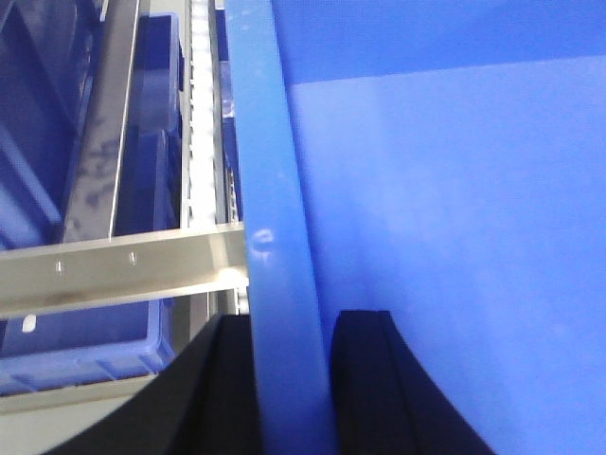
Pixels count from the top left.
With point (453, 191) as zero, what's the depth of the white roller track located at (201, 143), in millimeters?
163 millimeters

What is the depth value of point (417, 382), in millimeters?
83 millimeters

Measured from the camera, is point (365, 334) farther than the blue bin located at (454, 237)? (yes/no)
no

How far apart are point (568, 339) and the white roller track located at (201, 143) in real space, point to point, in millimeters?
339 millimeters

